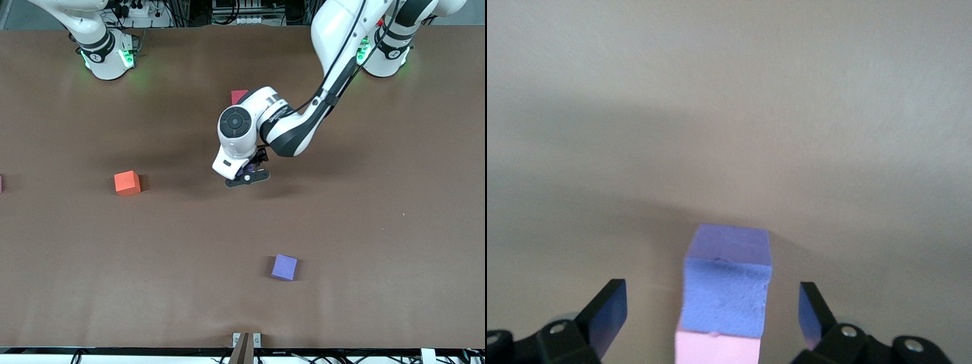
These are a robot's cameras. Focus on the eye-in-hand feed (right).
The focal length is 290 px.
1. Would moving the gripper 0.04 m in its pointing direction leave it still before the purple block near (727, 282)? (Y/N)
N.
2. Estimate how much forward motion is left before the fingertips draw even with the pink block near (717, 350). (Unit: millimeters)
About 27 mm.
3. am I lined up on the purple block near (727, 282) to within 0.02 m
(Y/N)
Y.
